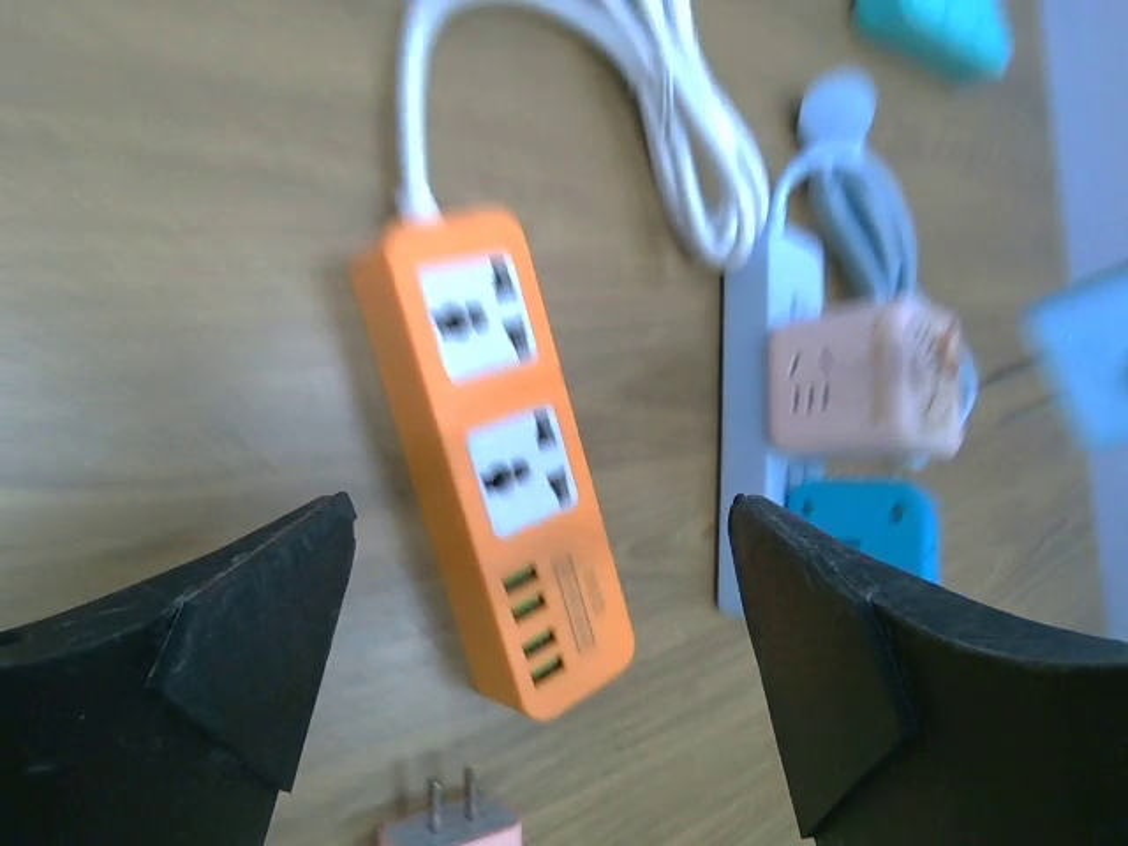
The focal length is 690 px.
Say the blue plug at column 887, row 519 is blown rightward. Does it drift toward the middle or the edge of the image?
the edge
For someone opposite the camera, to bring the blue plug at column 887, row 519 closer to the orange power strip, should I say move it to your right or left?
right
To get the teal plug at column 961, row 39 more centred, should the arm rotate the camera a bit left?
no
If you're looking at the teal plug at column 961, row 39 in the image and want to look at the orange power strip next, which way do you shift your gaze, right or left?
left
